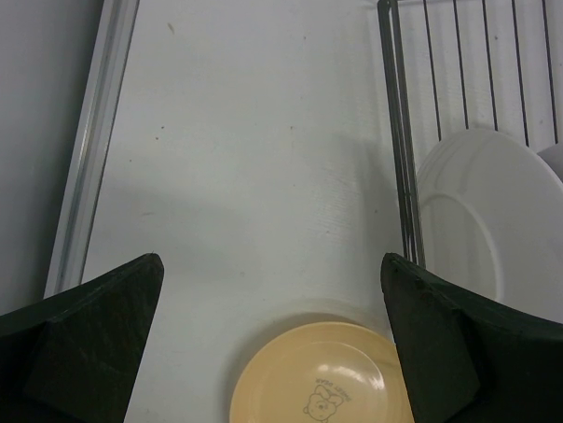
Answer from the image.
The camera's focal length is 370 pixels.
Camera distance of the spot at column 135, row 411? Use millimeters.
376 mm
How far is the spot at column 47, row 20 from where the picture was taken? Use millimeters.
385 mm
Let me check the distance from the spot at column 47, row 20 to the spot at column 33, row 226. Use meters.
0.229 m
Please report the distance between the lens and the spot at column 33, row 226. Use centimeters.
43.1 cm
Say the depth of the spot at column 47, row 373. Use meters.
0.077 m
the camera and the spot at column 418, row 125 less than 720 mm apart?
Yes
